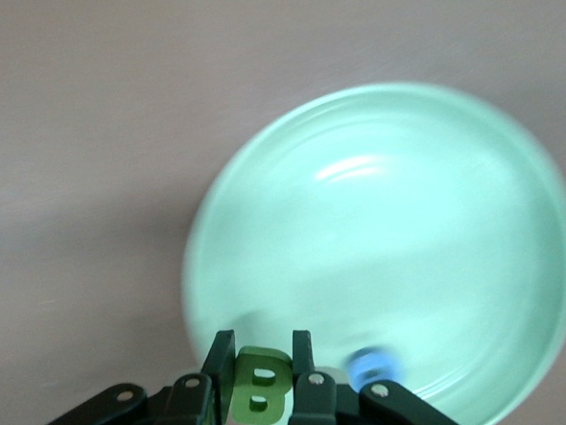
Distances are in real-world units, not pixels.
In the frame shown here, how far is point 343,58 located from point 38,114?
163 mm

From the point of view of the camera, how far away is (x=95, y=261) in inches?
8.05

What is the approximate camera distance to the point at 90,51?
191 mm

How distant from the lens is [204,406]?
0.340ft

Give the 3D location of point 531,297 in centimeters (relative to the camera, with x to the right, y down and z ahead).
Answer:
(13.6, 4.7, 19.9)

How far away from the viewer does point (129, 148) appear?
0.198 metres

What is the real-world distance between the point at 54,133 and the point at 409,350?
230 millimetres

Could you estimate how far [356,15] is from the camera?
0.635ft

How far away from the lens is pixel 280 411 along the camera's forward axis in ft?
0.468

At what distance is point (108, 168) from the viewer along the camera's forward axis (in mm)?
199

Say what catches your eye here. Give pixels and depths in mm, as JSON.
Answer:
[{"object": "mint green plate", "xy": [390, 223], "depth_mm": 204}]

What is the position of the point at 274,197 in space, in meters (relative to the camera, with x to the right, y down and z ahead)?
(-0.004, -0.008, 0.199)

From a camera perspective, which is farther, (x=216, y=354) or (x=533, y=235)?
(x=533, y=235)

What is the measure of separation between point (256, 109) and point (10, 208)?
143 mm

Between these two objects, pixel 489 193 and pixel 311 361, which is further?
pixel 489 193

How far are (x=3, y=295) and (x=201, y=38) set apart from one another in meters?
0.177

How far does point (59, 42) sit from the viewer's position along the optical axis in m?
0.190
